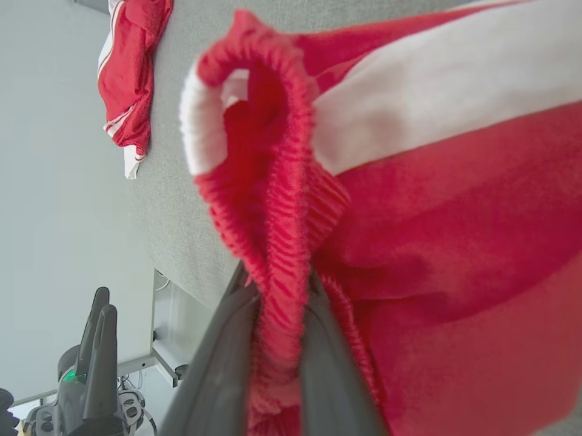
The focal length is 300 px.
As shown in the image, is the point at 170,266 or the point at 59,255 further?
the point at 59,255

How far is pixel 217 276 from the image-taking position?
284 mm

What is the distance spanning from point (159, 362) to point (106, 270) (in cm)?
41.7

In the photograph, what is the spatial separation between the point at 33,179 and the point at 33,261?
0.748 ft

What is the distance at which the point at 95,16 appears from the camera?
2.507 feet

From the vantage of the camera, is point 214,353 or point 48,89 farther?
point 48,89

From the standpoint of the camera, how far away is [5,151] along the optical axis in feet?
2.28

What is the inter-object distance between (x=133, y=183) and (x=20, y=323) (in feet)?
2.34

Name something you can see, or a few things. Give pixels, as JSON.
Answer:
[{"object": "ribbed red waistband", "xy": [277, 242]}]

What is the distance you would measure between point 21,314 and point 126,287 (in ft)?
0.93

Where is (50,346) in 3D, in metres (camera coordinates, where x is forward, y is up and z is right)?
(0.849, -0.384, -0.721)

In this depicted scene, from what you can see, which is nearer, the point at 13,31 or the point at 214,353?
the point at 214,353

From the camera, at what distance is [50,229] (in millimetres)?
795

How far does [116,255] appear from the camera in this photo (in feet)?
3.08

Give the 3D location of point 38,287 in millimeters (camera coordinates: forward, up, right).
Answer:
(801, -198, -711)

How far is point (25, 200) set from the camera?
742 millimetres

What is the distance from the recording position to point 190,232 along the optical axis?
12.25 inches

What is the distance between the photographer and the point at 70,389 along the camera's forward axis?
0.23 metres
